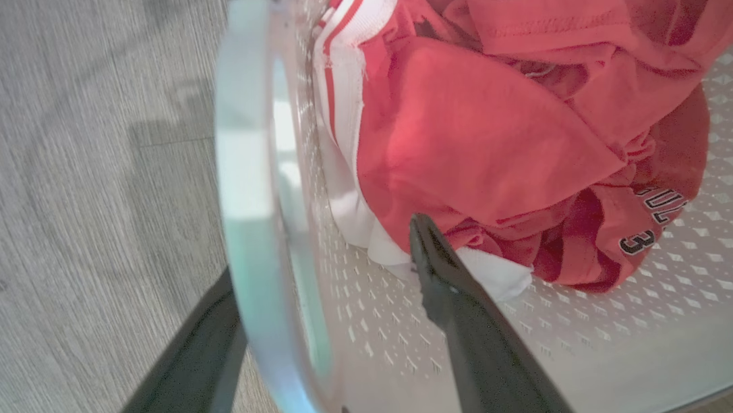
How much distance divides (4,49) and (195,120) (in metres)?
0.120

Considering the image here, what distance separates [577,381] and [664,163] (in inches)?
6.10

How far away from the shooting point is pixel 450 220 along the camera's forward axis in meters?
0.170

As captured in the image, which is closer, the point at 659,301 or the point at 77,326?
the point at 659,301

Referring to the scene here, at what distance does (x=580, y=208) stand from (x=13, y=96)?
0.360 meters

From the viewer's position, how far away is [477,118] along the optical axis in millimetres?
149

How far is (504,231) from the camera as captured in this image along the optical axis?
0.611 feet

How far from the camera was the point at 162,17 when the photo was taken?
0.187 meters

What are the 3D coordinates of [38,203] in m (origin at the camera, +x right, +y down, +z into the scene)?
(-0.225, -0.001, 0.210)

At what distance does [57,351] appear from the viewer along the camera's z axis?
250mm

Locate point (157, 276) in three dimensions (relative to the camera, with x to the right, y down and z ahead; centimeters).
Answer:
(-15.8, 5.3, 24.4)

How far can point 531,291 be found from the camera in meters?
0.198

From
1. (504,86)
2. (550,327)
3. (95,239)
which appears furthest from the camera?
(95,239)

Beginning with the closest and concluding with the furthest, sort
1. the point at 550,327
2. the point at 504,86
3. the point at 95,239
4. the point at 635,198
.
the point at 504,86 → the point at 550,327 → the point at 635,198 → the point at 95,239

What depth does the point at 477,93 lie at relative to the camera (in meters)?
0.146

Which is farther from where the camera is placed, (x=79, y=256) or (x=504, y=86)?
(x=79, y=256)

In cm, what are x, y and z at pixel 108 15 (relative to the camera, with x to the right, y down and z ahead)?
(-15.7, -11.6, 18.1)

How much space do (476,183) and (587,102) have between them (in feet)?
0.207

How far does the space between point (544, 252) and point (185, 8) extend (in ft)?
0.878

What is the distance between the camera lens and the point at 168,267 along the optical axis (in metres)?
0.245

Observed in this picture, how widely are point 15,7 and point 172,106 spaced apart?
0.105 metres

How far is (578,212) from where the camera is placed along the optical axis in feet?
0.662

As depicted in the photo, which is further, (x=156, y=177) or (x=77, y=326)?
(x=77, y=326)
